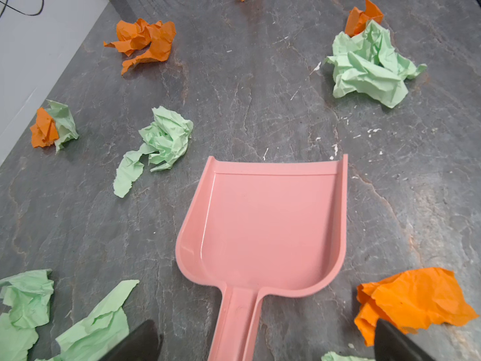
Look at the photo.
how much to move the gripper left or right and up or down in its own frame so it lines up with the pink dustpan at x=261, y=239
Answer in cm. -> Left: 0.3 cm, then down: 3.2 cm.
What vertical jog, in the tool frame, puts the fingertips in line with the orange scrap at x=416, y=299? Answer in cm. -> Down: 3.8 cm.
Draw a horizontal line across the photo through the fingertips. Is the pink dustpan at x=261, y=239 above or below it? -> Above.
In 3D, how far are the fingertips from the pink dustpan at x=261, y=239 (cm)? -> 11.2 cm.
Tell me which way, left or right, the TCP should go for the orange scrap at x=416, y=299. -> Right.
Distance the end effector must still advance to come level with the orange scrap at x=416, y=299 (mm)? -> 47 mm.
